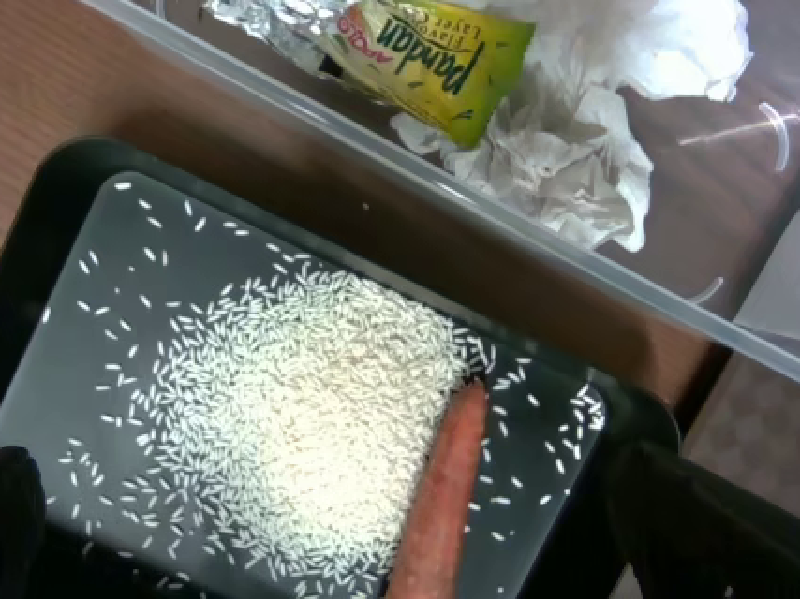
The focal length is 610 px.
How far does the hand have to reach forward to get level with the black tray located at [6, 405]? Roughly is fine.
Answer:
Around 14 centimeters.
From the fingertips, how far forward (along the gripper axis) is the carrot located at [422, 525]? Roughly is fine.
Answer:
Around 11 centimeters.
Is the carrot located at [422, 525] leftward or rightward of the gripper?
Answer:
Right.
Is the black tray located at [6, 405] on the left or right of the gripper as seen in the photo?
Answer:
Left.
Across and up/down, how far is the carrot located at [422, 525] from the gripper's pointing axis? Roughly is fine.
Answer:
4 centimeters to the right, then 14 centimeters down.
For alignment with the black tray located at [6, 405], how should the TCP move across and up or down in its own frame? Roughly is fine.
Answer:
14 centimeters to the left, then 10 centimeters down.
